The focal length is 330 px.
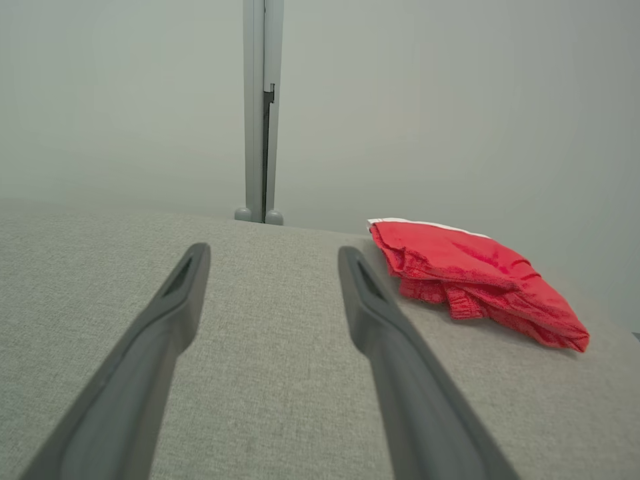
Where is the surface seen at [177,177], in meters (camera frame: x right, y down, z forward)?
(-0.310, -0.137, 0.671)

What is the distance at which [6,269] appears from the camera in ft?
0.870

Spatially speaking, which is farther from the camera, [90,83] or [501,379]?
[90,83]

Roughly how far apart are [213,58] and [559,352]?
0.625 meters

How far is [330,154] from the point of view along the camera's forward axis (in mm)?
631

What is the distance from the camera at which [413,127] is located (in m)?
0.599

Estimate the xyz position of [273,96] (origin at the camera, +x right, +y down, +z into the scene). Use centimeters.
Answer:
(-8.6, -26.6, 58.7)

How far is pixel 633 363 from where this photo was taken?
0.287m

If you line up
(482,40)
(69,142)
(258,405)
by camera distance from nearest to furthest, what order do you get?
(258,405)
(482,40)
(69,142)

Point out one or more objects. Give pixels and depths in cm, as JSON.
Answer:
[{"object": "folded garment", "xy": [466, 271], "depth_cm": 27.3}]

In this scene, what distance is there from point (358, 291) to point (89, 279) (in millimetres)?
285

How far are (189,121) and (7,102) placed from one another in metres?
0.424

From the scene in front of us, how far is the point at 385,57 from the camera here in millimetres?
544

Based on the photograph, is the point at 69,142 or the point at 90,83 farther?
the point at 69,142

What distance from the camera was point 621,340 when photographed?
311 millimetres

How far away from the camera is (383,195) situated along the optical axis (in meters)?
0.668

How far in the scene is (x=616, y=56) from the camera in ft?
1.726

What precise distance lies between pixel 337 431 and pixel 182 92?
0.616 meters
